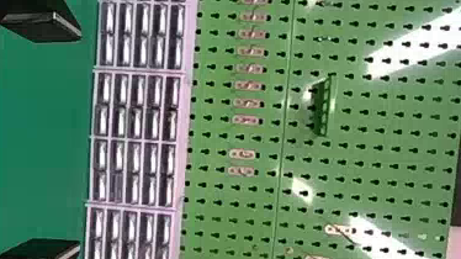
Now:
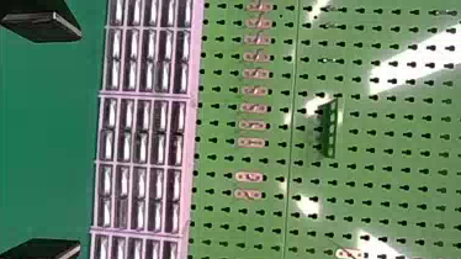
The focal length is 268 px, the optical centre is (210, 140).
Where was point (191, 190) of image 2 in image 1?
[185, 166]
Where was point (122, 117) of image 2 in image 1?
[117, 93]
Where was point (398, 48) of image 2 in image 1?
[394, 28]
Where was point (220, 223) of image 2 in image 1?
[213, 199]
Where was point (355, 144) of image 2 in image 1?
[347, 124]
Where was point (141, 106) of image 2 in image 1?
[135, 82]
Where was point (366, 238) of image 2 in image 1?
[355, 215]
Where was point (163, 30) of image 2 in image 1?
[157, 4]
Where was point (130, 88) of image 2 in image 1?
[124, 63]
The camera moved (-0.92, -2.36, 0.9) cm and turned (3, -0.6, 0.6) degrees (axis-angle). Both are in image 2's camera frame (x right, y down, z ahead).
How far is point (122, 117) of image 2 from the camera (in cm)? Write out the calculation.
In image 1: (117, 93)
Lens distortion: small
With the camera's turn undone = (117, 93) rotated by (-3, 0.6, -0.6) degrees = (120, 108)
Shift in y = 108 - 117 = -9 px, too small to triangulate
Depth ~ 63.4 cm
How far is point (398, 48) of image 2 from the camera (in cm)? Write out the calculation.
In image 1: (394, 28)
Lens distortion: small
With the camera's turn undone = (394, 28) rotated by (-3, 0.6, -0.6) degrees = (393, 42)
Shift in y = 42 - 48 = -6 px, too small to triangulate
Depth ~ 74.4 cm
